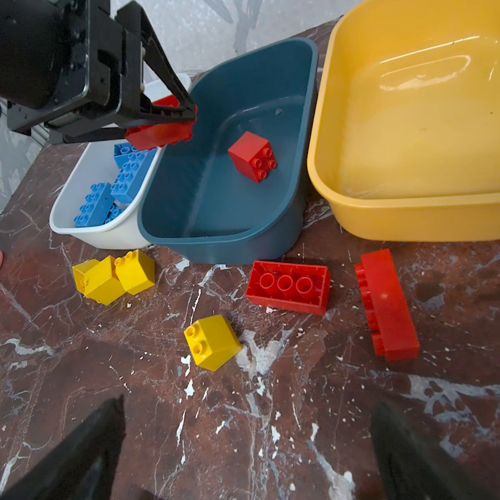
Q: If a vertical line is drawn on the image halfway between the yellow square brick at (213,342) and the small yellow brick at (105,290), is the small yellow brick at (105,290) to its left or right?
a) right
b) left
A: b)
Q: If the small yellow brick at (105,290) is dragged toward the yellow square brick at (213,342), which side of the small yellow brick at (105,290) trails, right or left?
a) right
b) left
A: b)
